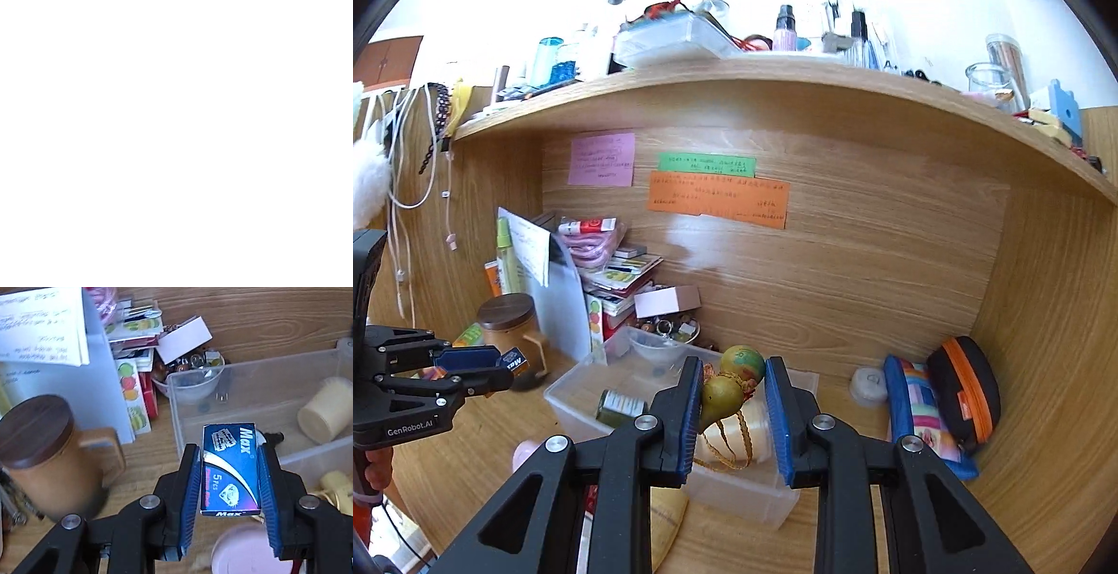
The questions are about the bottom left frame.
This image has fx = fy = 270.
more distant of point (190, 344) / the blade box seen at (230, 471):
Point (190, 344)
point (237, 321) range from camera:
15.2 inches
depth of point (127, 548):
2.6 inches
